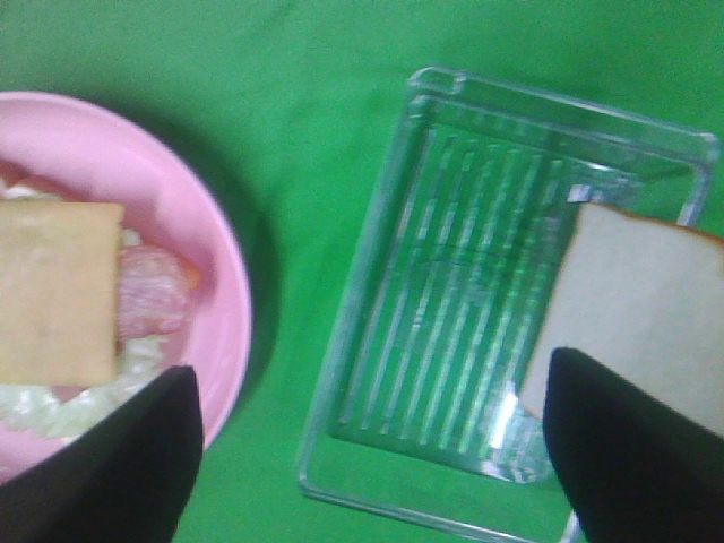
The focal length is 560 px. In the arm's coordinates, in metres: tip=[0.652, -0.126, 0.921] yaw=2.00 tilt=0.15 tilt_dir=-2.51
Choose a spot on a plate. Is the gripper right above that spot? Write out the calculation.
Plate: at (69, 140)
Going straight down, the gripper lands at: (365, 238)
Error right in the picture ≈ -0.149 m
Error up in the picture ≈ 0.049 m
Picture right, in the arm's axes = (cos(yaw), sin(yaw)) = (cos(2.00), sin(2.00)) = (-0.416, 0.909)
Picture up, in the arm's axes = (-sin(yaw), cos(yaw)) = (-0.909, -0.416)
Move = error right × picture right + error up × picture up = -0.149 × (-0.416, 0.909) + 0.049 × (-0.909, -0.416) = (0.017, -0.156) m
Target = tip + move = (0.652, -0.126) + (0.017, -0.156) = (0.669, -0.282) m
Length of the move = √(0.017² + (-0.156)²) = 0.157 m
Lined up (within 0.02 m)? 0.157 ≥ 0.02, so no
